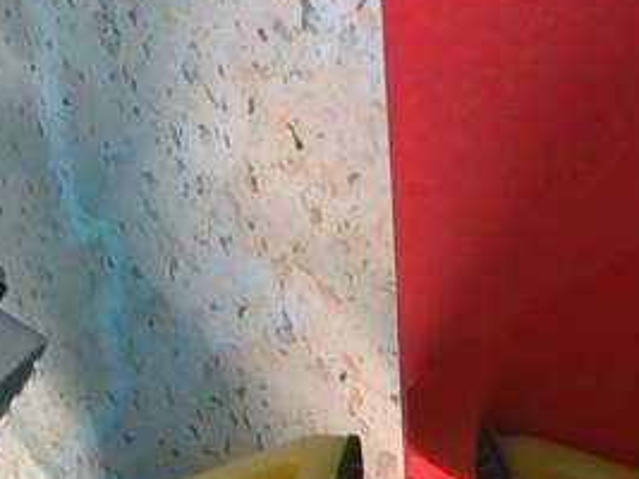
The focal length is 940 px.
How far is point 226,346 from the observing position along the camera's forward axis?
0.450 ft

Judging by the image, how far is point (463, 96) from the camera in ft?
0.251

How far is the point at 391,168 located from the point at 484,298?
0.062 feet

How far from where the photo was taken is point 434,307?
89 millimetres

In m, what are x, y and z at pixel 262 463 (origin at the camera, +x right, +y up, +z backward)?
(-0.005, -0.019, -0.084)

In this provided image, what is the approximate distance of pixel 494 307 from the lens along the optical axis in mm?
82

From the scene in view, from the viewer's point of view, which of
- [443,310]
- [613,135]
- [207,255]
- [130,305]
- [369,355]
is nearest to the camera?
[613,135]

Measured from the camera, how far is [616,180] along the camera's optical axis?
67mm

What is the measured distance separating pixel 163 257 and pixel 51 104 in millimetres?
37

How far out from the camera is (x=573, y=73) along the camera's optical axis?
67mm

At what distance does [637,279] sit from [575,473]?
0.064ft

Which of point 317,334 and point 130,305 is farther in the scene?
point 130,305

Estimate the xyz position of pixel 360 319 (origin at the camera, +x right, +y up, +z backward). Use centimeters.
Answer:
(0.5, -0.9, -10.9)

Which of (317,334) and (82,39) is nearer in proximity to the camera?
(317,334)

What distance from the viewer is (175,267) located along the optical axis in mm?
142

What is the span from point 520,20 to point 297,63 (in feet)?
0.121

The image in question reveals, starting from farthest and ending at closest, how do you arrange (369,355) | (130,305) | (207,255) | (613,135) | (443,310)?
1. (130,305)
2. (207,255)
3. (369,355)
4. (443,310)
5. (613,135)

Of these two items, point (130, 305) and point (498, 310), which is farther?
point (130, 305)

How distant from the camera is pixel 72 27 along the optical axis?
143mm

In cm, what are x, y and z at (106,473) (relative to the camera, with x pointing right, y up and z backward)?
(-4.2, -4.6, -19.8)

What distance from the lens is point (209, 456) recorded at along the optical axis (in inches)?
6.08

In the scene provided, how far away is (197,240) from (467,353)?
0.056m
